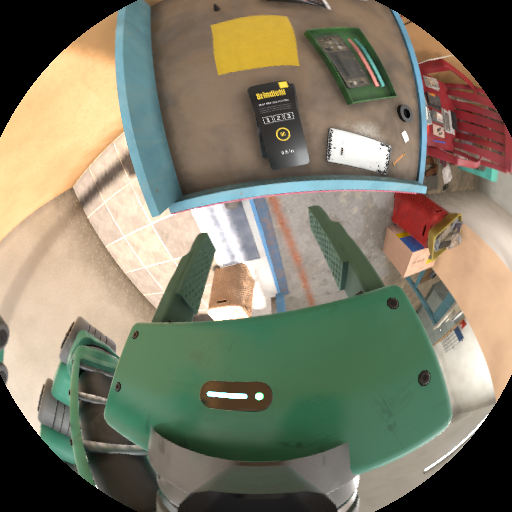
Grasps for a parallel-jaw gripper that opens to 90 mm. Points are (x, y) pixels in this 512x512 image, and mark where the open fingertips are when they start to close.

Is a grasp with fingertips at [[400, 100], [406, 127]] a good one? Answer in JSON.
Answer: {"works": true}

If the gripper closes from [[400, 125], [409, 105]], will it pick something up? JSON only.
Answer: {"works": true}

